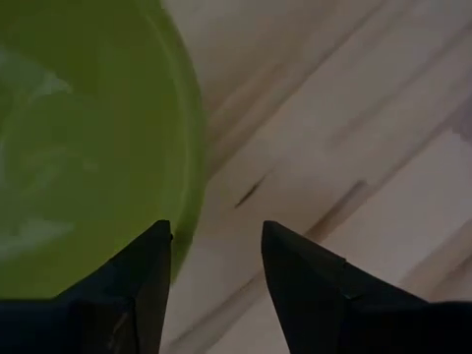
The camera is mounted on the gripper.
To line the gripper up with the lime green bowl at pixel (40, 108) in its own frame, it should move 3.8 inches left and 1.3 inches up.
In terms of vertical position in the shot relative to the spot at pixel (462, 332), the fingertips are further up.
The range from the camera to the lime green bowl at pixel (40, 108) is 6.9 inches.
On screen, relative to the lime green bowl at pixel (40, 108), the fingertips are lower.
